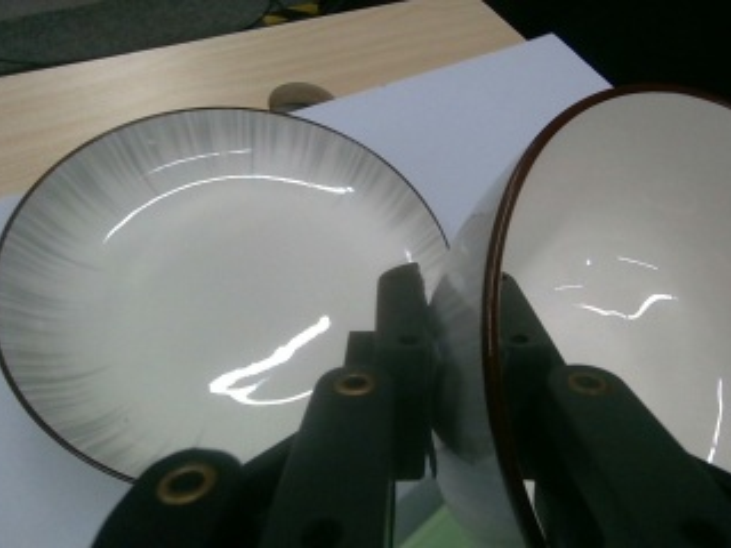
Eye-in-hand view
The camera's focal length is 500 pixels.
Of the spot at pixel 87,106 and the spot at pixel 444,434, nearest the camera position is the spot at pixel 444,434.
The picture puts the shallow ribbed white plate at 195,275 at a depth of 22.6 cm.
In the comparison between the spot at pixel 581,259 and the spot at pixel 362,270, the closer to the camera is the spot at pixel 581,259.
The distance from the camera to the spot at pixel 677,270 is 11.7 cm.
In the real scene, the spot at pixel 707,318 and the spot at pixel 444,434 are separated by 8.0 cm, point to point.
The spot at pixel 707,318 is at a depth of 11.3 cm.
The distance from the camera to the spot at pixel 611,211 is 10.8 cm.
